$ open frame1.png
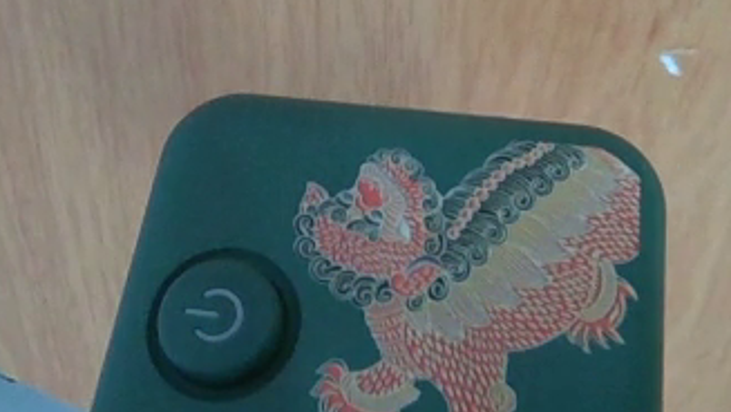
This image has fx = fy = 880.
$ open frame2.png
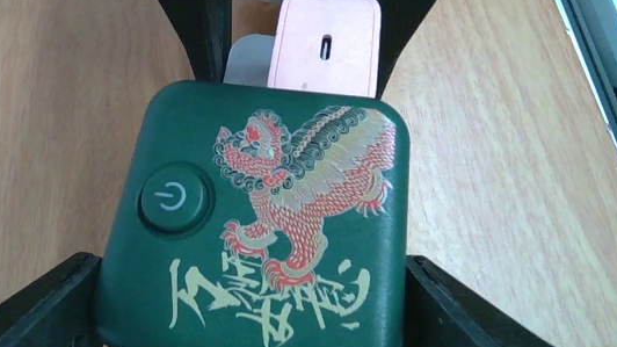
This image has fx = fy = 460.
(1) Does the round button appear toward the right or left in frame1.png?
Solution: left
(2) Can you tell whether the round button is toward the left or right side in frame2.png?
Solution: left
